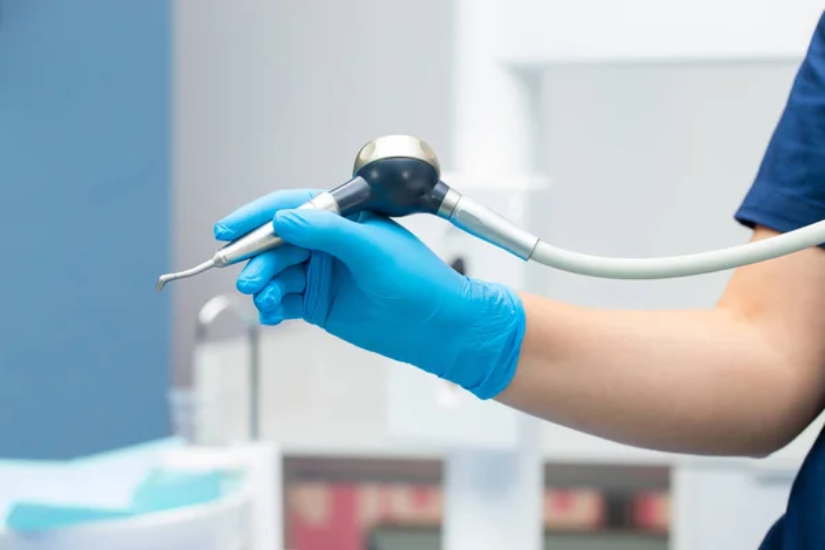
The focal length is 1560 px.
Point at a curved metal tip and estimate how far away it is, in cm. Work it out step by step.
Position in the image: (184, 274)
Opposite edges: (156, 286), (213, 263)
Size in pixels = √((213 − 156)² + (286 − 263)²) = 61 px
Actual size ≈ 3.4 cm
Depth = focal length × actual size ÷ size in pixels = 1560 × 3.4 ÷ 61 = 87.0 cm
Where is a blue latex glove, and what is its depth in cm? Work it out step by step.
Position in the image: (380, 292)
Opposite edges: (223, 220), (517, 355)
Size in pixels = √((517 − 223)² + (355 − 220)²) = 324 px
Actual size ≈ 19.7 cm
Depth = focal length × actual size ÷ size in pixels = 1560 × 19.7 ÷ 324 = 94.9 cm
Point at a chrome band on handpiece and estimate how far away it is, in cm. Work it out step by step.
Position in the image: (487, 224)
Opposite edges: (443, 202), (534, 249)
Size in pixels = √((534 − 443)² + (249 − 202)²) = 102 px
Actual size ≈ 5.9 cm
Depth = focal length × actual size ÷ size in pixels = 1560 × 5.9 ÷ 102 = 90.2 cm
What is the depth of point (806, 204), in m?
1.075
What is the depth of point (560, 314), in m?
1.048
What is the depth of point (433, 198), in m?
0.897
